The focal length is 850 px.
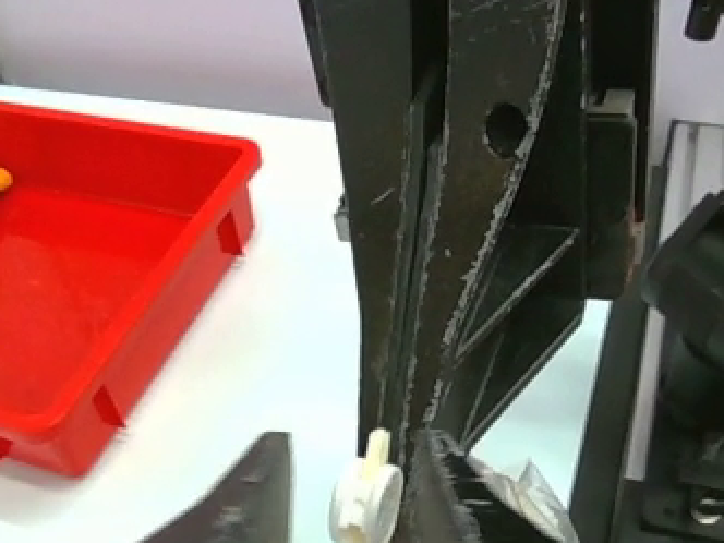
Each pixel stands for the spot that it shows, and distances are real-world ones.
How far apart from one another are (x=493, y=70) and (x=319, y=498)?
15.66 inches

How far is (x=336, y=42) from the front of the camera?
0.564 feet

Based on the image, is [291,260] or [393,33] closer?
[393,33]

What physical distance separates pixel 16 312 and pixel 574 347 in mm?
419

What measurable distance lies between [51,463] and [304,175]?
1.110 feet

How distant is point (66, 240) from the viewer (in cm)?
71.2

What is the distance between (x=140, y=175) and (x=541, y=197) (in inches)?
22.55

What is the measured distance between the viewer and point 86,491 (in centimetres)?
53.2

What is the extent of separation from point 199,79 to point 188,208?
225mm

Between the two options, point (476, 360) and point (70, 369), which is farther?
point (70, 369)

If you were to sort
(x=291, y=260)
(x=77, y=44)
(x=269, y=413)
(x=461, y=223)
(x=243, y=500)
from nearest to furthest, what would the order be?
(x=243, y=500) → (x=461, y=223) → (x=269, y=413) → (x=291, y=260) → (x=77, y=44)

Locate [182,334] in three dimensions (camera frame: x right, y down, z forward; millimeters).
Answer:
(-130, 46, 616)

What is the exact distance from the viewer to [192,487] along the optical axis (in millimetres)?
528

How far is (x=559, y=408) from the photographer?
1.803 ft

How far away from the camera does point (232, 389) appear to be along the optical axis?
58.6 cm

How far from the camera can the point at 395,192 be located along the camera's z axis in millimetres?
172

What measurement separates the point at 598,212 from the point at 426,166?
50mm

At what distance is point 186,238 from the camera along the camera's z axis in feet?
1.893

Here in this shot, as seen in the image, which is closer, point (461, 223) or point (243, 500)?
point (243, 500)

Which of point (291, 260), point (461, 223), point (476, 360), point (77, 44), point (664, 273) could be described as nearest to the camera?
point (461, 223)

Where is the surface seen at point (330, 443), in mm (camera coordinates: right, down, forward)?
(-20, 111, 544)

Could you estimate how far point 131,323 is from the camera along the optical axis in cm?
52.9

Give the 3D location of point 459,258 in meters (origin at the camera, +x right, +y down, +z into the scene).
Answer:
(0.019, -0.002, 0.167)
